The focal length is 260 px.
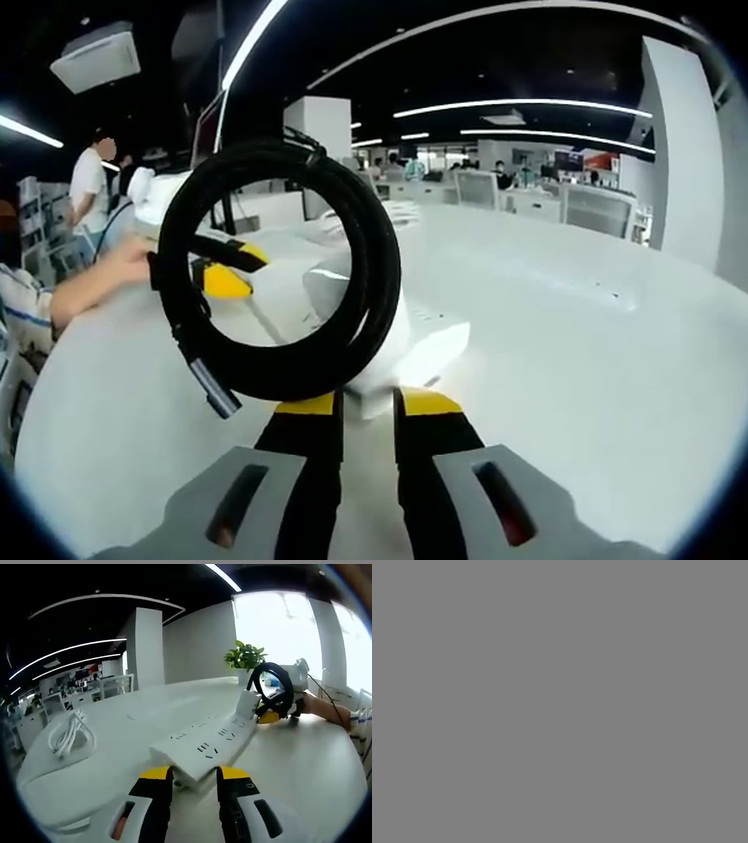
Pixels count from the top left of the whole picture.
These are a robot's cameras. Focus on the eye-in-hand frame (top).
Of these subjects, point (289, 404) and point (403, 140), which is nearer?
point (289, 404)

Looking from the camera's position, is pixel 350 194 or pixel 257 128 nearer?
pixel 350 194

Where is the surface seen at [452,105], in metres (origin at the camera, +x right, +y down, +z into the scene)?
(1.441, -3.196, 3.889)

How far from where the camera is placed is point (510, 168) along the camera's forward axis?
4235 mm

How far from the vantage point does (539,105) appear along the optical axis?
3.162 meters

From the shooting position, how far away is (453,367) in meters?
0.160

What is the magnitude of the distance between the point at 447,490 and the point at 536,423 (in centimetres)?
9.7

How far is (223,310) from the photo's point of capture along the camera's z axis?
24.0 cm

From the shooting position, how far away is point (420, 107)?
428.9cm

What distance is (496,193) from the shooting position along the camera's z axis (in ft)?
6.424

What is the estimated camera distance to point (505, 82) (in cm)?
285.5

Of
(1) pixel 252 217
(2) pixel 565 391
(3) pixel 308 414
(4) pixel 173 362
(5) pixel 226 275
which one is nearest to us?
(3) pixel 308 414

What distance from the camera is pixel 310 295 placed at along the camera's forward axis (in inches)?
4.75

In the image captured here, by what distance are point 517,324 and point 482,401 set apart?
0.093 m

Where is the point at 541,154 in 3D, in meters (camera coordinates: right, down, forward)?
(3.113, -2.316, 3.754)

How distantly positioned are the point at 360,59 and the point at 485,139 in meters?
2.898

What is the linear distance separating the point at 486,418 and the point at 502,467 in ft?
0.243

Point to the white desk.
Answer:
[596, 351]
